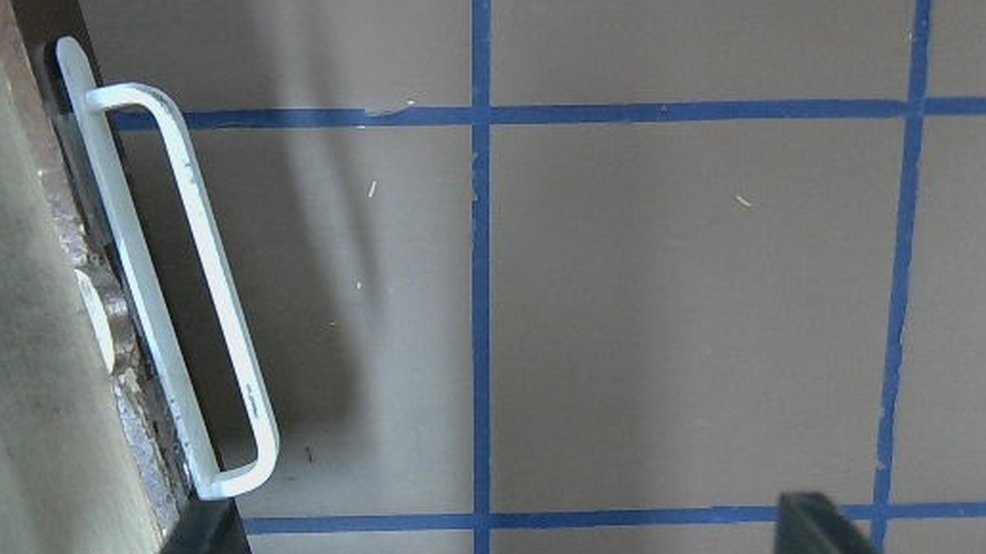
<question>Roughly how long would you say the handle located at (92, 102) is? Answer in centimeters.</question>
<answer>17.8</answer>
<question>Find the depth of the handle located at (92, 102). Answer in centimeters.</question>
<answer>34.4</answer>
